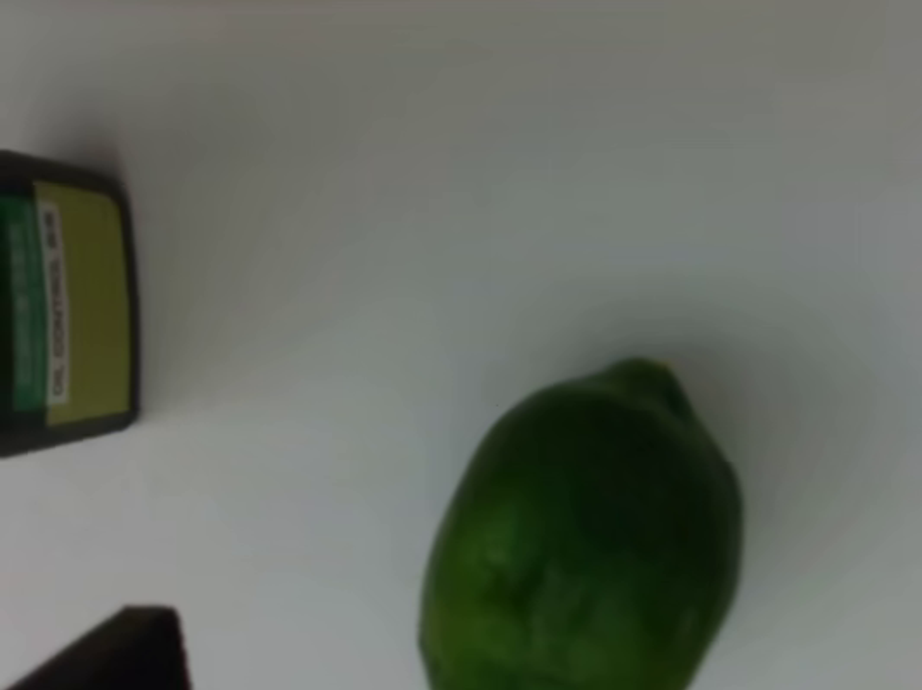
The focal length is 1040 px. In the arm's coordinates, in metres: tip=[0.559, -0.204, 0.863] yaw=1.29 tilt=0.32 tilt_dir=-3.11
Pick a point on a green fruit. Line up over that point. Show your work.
Green fruit: pixel (582, 564)
Where the gripper would land: (615, 505)
Error right in the image: about -0.007 m
Error up in the image: about -0.011 m
Image right, in the arm's axes = (cos(yaw), sin(yaw)) = (cos(1.29), sin(1.29)) = (0.277, 0.961)
Image up, in the arm's axes = (-sin(yaw), cos(yaw)) = (-0.961, 0.277)
Move = error right * image right + error up * image up = -0.007 * (0.277, 0.961) + (-0.011) * (-0.961, 0.277) = (0.009, -0.010) m
Target = tip + move = (0.559, -0.204) + (0.009, -0.010) = (0.568, -0.214) m
Distance to move = sqrt(0.009^2 + (-0.010)^2) = 0.013 m
Already lined up (within 0.02 m)? 0.013 < 0.02, so yes
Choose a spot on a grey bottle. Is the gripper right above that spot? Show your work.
Grey bottle: pixel (59, 305)
Where the gripper would land: (615, 505)
Error right in the image: about -0.123 m
Error up in the image: about 0.038 m
Image right, in the arm's axes = (cos(yaw), sin(yaw)) = (cos(1.29), sin(1.29)) = (0.277, 0.961)
Image up, in the arm's axes = (-sin(yaw), cos(yaw)) = (-0.961, 0.277)
Move = error right * image right + error up * image up = -0.123 * (0.277, 0.961) + 0.038 * (-0.961, 0.277) = (-0.071, -0.108) m
Target = tip + move = (0.559, -0.204) + (-0.071, -0.108) = (0.488, -0.312) m
Distance to move = sqrt((-0.071)^2 + (-0.108)^2) = 0.129 m
Lined up (within 0.02 m)? 0.129 >= 0.02, so no
